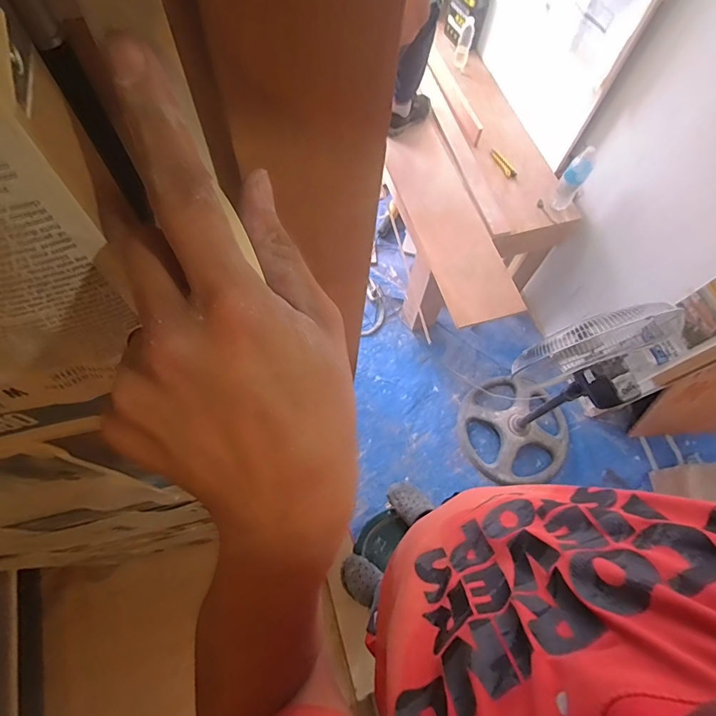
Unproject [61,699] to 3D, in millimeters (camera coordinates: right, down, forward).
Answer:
(-974, 1122, 1437)

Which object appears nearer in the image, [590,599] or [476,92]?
[590,599]

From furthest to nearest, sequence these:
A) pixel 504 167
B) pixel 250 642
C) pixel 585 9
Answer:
1. pixel 504 167
2. pixel 585 9
3. pixel 250 642

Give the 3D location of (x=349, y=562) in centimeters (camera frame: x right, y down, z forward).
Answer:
(-2.5, 63.1, 135.1)

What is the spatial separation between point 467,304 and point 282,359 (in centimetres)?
136.9

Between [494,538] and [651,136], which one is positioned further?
[651,136]

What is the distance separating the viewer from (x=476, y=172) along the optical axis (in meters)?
1.664

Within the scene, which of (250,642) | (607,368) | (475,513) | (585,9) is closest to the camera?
(250,642)

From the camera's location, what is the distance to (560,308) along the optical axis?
2.005 metres

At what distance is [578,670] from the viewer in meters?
0.213

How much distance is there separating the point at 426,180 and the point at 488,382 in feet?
3.103

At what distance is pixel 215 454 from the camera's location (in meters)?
0.153

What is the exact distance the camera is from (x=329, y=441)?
17.1 centimetres

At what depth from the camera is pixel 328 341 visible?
0.168 m

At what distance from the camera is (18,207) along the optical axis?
0.148m

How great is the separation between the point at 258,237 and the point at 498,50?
82.86 inches

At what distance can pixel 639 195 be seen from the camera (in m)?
1.369

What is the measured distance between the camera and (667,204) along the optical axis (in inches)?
50.36

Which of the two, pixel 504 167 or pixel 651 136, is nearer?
pixel 651 136

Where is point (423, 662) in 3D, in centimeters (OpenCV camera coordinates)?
(4.5, 20.8, 29.8)

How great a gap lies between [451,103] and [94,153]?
1.892m

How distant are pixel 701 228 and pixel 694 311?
274 millimetres

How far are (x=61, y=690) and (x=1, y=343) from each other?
184.7cm
